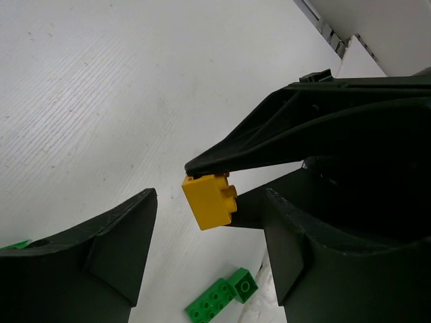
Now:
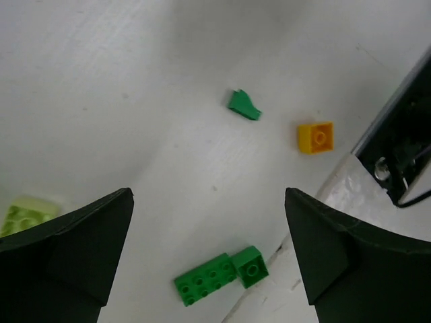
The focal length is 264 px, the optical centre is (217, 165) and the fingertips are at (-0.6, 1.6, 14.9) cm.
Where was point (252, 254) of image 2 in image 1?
[242, 273]
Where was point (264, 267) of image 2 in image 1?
[254, 282]
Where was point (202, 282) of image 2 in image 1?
[208, 305]
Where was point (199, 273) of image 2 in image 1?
[204, 298]
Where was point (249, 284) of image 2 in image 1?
[245, 298]
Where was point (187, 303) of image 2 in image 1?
out of view
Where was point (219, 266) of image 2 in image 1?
[219, 289]
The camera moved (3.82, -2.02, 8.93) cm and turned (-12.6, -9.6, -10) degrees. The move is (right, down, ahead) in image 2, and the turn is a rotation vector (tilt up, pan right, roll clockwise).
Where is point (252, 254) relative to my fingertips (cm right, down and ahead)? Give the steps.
Same point in image 1: (242, 273)
Lens distortion: small
Without the rotation = (242, 273) rotated by (12.6, 9.6, 10) degrees = (271, 218)
Disparity in y = 218 − 254 = -36 px
Pixels from centre = 218 − 165 = 53 px
Depth = (focal length × move down − pixels from centre × move ahead) / disparity = (264 × (-2.02) − 53 × 8.93) / (-36) = (-533.28 − 473.29) / (-36) = -1006.57 / (-36) = 28.0 cm
Right of the camera = (x − centre x) × depth / focal length = (252 − 217) × 28.0 / 264 = 3.7 cm
Down from the camera = (y − centre y) × depth / focal length = (254 − 165) × 28.0 / 264 = 9.4 cm
From the fingertips = (right, down, depth) − fingertips = (3.7, 9.4, 28.0) − (-0.6, 1.6, 14.9) = (4.3, 7.8, 13.1) cm
If I closed now, would that point be between the fingertips? no
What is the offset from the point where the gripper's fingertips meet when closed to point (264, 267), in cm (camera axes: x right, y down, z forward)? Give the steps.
Same point in image 1: (254, 282)
Lens distortion: small
Without the rotation = (254, 282) rotated by (12.6, 9.6, 10) degrees = (281, 228)
Disparity in y = 228 − 267 = -39 px
Pixels from centre = 228 − 165 = 63 px
Depth = (focal length × move down − pixels from centre × move ahead) / disparity = (264 × (-2.02) − 63 × 8.93) / (-39) = (-533.28 − 562.59) / (-39) = -1095.87 / (-39) = 28.1 cm
Right of the camera = (x − centre x) × depth / focal length = (264 − 217) × 28.1 / 264 = 5.0 cm
Down from the camera = (y − centre y) × depth / focal length = (267 − 165) × 28.1 / 264 = 10.9 cm
From the fingertips = (right, down, depth) − fingertips = (5.0, 10.9, 28.1) − (-0.6, 1.6, 14.9) = (5.6, 9.3, 13.2) cm
If I closed now, would that point be between the fingertips? no
